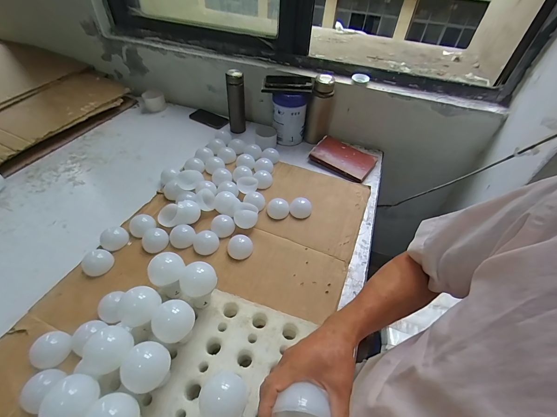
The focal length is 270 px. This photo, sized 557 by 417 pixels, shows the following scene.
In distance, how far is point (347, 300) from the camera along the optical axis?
649mm

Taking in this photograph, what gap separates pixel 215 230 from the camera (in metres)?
0.739

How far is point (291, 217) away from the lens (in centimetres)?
80.5

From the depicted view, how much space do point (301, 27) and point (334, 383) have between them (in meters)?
1.134

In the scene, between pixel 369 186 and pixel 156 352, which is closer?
pixel 156 352

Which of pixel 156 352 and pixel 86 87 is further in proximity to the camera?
pixel 86 87

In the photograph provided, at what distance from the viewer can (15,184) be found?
84.4 centimetres

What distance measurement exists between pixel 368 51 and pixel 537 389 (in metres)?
1.326

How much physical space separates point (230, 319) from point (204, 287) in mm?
87

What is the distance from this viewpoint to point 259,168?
0.942 meters

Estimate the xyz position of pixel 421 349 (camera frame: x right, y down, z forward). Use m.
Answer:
(0.158, 0.156, 0.304)

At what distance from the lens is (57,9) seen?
109.9 cm

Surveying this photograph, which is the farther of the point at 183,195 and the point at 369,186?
the point at 369,186

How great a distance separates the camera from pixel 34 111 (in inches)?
39.43

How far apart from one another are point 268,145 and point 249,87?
250 mm

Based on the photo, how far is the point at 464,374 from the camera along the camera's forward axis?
0.227m

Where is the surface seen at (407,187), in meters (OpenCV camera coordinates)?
(0.540, -0.089, 1.148)

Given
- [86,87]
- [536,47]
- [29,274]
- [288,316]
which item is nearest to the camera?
[288,316]

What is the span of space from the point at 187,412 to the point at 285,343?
0.615ft

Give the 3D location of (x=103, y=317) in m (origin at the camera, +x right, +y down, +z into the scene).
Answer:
(-0.364, 0.228, 0.571)

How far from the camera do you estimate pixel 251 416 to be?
1.386 feet

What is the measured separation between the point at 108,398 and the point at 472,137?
118.3 cm

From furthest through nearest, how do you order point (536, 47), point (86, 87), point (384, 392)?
point (86, 87) > point (536, 47) > point (384, 392)
